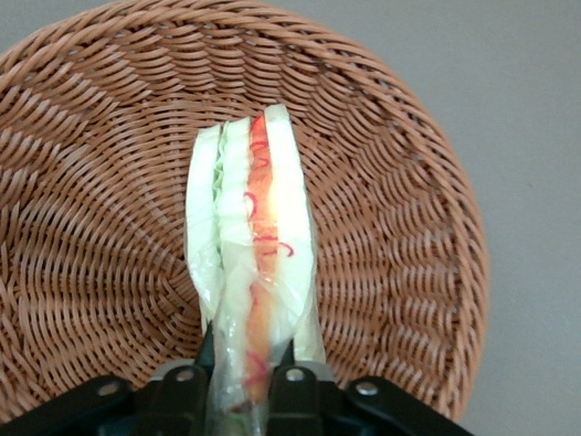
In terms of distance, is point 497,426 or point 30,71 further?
point 497,426

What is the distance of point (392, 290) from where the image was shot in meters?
0.26

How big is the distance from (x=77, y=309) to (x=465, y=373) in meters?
0.21

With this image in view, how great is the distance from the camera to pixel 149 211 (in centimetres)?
24.5

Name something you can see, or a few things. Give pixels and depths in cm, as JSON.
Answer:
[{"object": "basket", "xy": [62, 222], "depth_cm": 23.8}, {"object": "sandwich", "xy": [255, 233], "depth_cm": 15.2}]

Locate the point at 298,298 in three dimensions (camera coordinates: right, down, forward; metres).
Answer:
(0.003, 0.027, 0.145)

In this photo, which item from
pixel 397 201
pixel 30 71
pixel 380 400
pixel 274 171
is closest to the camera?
pixel 380 400

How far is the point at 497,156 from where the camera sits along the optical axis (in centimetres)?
28.2

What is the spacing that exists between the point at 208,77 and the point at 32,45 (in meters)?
0.09

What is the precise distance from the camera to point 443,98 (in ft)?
0.91

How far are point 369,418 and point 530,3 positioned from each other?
295 millimetres

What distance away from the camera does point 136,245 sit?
24.5 centimetres

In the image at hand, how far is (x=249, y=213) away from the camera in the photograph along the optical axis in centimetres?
15.6

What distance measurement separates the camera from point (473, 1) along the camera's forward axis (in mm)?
276

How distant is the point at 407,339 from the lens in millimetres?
246

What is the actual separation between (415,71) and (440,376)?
184 mm

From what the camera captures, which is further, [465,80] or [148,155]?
[465,80]

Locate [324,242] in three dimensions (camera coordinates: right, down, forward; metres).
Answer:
(0.019, 0.014, 0.247)
